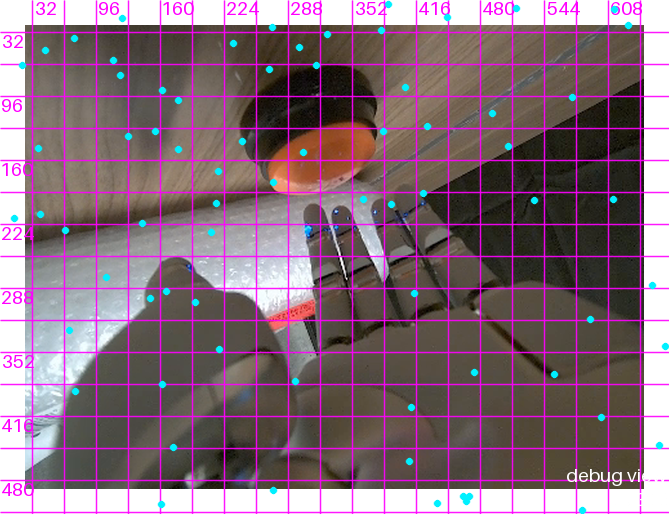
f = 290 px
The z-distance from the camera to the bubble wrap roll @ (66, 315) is 182 mm.
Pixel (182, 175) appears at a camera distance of 198 mm.
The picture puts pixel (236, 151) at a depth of 197 mm.
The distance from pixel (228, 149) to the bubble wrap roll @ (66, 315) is 139 mm.
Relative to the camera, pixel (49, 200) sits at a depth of 173 mm.
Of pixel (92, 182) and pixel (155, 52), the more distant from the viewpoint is pixel (92, 182).
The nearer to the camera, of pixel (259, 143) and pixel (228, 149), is pixel (259, 143).
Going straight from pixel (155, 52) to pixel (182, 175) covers 94 mm.
